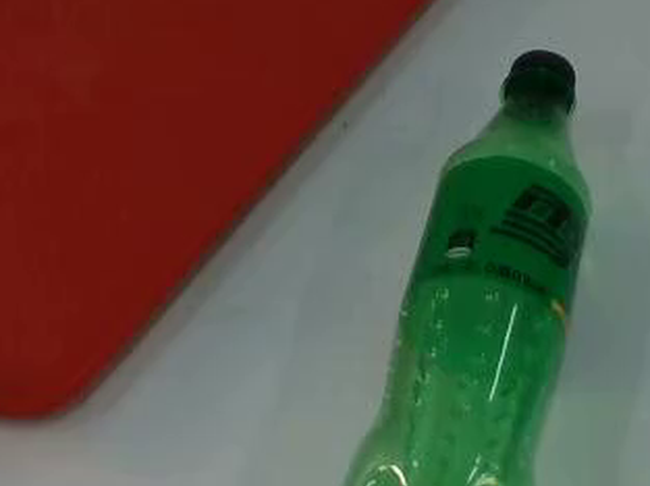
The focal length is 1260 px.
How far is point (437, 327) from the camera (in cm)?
43.1
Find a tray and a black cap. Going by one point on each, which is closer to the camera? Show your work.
Tray: at (38, 113), depth: about 58.5 cm
Black cap: at (540, 75), depth: about 53.1 cm
Depths: 53.1 < 58.5
Answer: black cap
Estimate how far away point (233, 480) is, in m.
0.458
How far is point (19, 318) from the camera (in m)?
0.506
